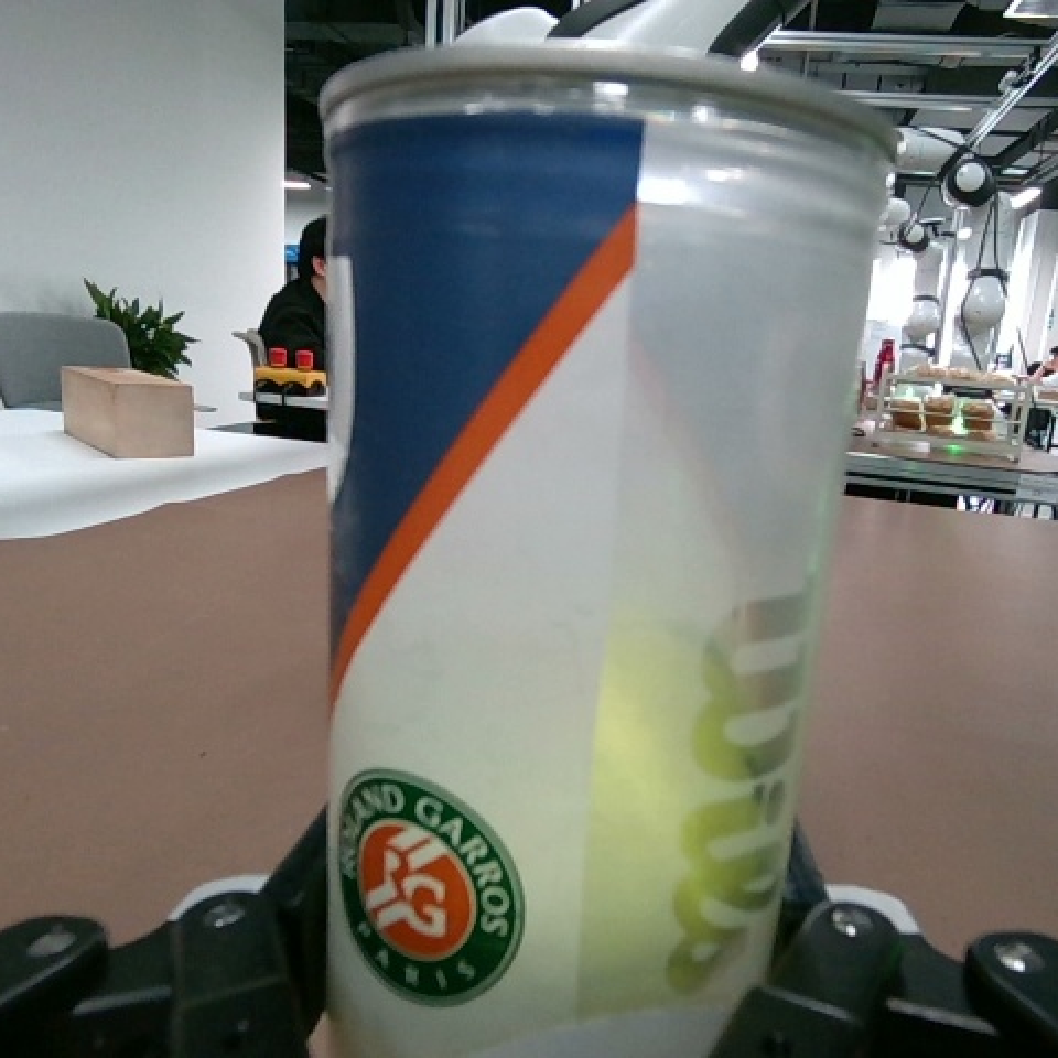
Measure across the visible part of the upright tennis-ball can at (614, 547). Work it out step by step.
Actual span ~ 5.8 cm
Endpoints: (331, 547), (827, 547)
Span in the image = 827 - 331 = 496 px
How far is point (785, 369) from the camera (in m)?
0.090
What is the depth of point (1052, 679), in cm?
53.2
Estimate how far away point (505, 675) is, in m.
0.092
